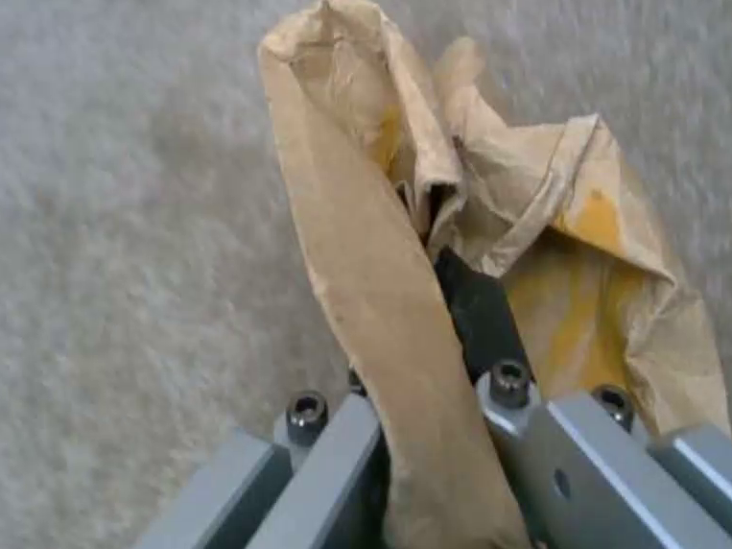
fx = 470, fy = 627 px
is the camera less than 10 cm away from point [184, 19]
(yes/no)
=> no
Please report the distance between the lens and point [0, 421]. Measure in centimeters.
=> about 17.5 cm
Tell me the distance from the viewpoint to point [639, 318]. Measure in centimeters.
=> about 12.5 cm
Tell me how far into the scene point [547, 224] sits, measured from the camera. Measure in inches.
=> about 5.0 in
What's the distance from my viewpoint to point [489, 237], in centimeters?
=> about 13.8 cm
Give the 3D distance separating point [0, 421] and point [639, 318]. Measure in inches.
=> about 8.5 in
